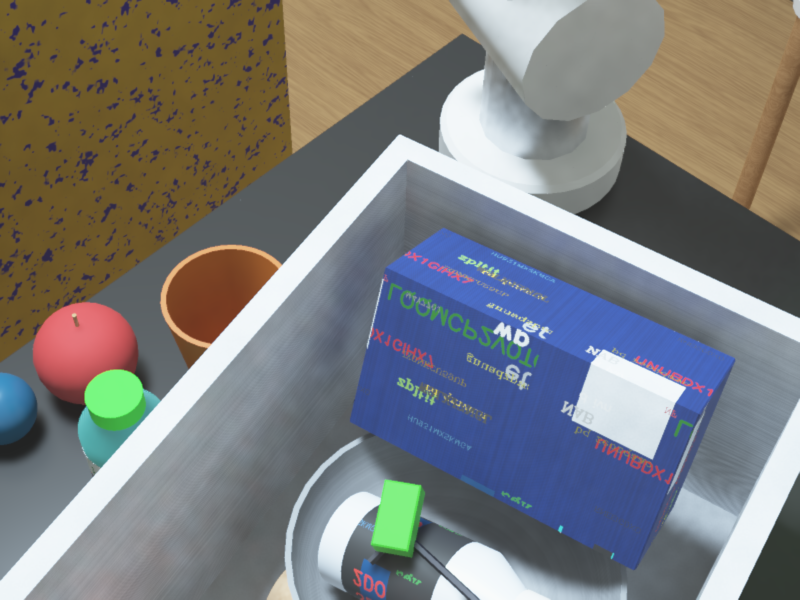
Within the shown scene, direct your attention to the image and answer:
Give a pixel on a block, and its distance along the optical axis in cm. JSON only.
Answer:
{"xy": [398, 518], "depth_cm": 57.1}

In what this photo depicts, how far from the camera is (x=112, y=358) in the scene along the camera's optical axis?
71.7cm

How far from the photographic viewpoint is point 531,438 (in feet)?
1.948

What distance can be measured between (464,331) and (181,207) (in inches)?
26.95

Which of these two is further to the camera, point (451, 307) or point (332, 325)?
point (332, 325)

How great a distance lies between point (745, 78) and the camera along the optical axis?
2.020 meters

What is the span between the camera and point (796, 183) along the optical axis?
6.155 ft

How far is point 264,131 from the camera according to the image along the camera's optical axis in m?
1.251

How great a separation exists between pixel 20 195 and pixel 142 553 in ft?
1.775

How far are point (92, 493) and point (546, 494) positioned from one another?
0.220 meters

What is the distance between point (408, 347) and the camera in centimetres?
61.0

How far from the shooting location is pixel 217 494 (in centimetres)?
62.7

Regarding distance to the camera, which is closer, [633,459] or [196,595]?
[633,459]

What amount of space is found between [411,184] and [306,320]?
0.324 feet

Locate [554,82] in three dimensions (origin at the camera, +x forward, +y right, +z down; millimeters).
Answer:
(753, 96, -135)

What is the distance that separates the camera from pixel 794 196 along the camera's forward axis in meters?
1.859

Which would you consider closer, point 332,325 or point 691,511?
point 332,325

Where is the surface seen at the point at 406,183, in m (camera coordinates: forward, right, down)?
(0.665, 0.004, -0.064)
